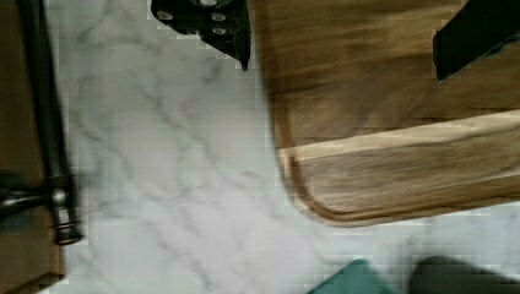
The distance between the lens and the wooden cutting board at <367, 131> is 38.0 cm.
